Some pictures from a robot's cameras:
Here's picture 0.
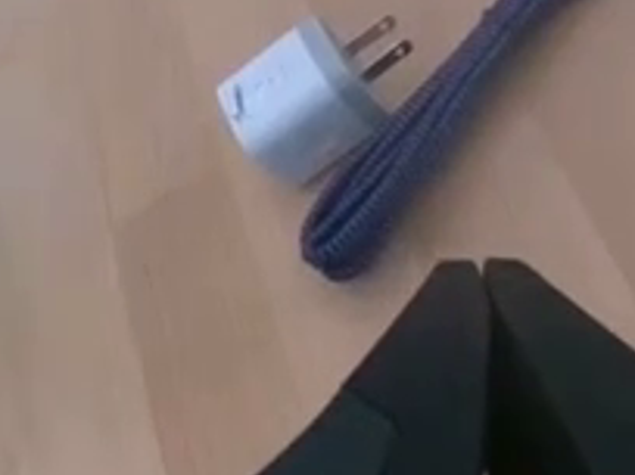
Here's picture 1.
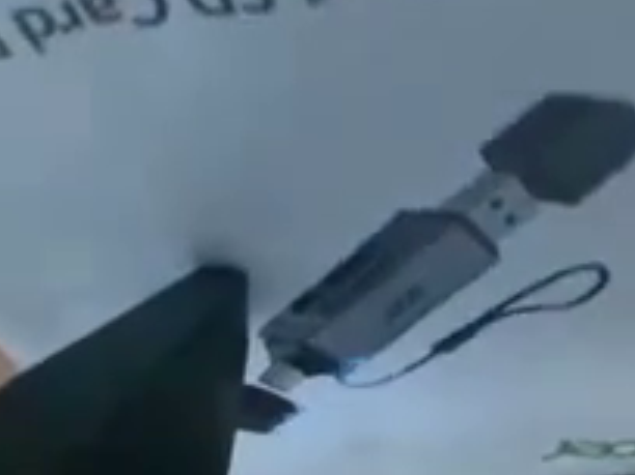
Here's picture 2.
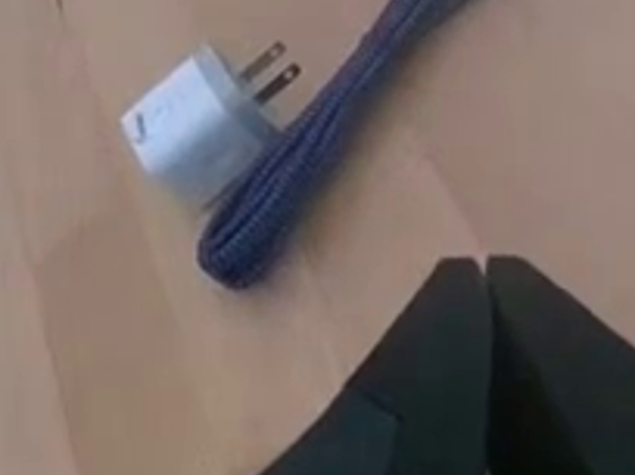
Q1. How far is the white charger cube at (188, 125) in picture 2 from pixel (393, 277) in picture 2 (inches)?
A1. approximately 3 in

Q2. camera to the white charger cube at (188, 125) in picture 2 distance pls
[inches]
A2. approximately 12 in

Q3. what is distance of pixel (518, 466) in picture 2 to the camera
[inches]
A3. approximately 3 in

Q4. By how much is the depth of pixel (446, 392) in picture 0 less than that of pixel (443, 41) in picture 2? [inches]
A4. 9 in

